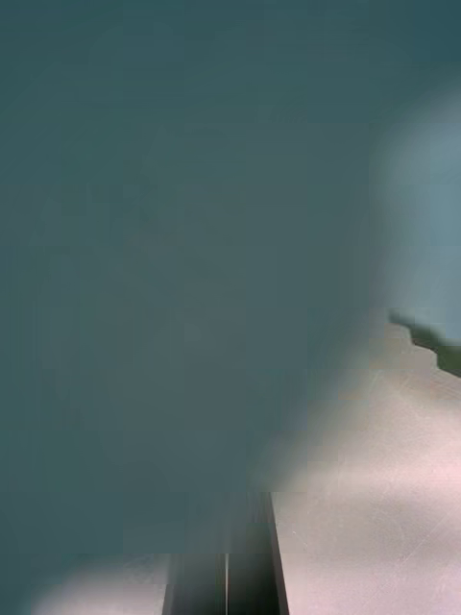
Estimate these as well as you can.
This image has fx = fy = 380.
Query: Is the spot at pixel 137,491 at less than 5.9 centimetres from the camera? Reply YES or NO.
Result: NO
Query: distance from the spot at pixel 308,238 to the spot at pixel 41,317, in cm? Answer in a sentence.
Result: Measured point to point, the spot at pixel 308,238 and the spot at pixel 41,317 are 7.2 centimetres apart.
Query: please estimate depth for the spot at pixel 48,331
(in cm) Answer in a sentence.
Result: Relative to the camera, the spot at pixel 48,331 sits at a depth of 9.9 centimetres.
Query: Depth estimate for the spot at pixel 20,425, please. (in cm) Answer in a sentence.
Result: The camera is separated from the spot at pixel 20,425 by 10.5 centimetres.
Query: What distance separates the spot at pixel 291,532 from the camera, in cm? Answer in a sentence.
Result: The spot at pixel 291,532 sits 10.2 centimetres from the camera.
